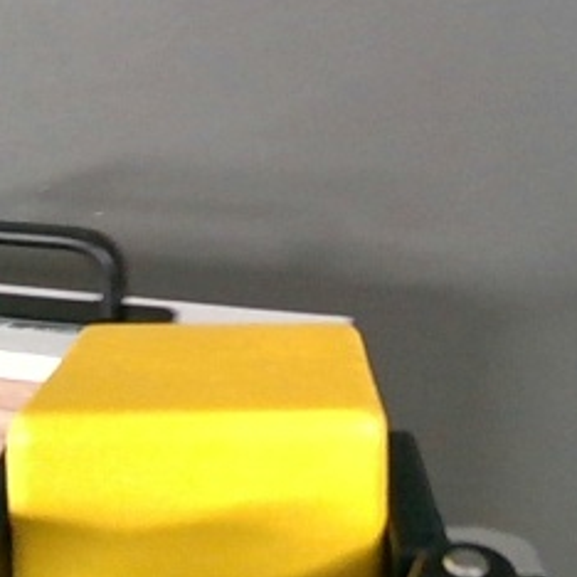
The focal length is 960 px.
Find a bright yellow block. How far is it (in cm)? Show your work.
Pixel: (196, 467)
Edge pixels: (13, 535), (383, 535)
Apparent span = 383 - 13 = 370 px
Actual span: about 5.0 cm
Depth = focal length * actual span / apparent span = 960 * 5.0 / 370 = 13.0 cm
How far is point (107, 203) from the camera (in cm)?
49.0
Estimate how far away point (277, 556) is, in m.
0.127
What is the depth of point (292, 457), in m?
0.126
